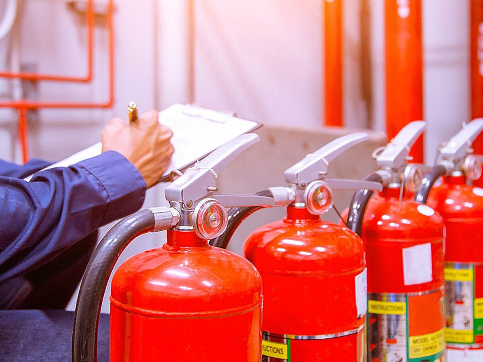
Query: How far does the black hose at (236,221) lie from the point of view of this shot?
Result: 103.8 cm.
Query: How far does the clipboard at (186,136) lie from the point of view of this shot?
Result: 120.1 cm.
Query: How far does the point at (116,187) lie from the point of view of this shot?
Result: 106.0 cm.
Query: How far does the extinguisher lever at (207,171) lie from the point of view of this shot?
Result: 93.6 cm.
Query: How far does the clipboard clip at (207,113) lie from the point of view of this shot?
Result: 121.3 cm.
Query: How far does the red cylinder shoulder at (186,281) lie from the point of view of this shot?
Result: 87.9 cm.
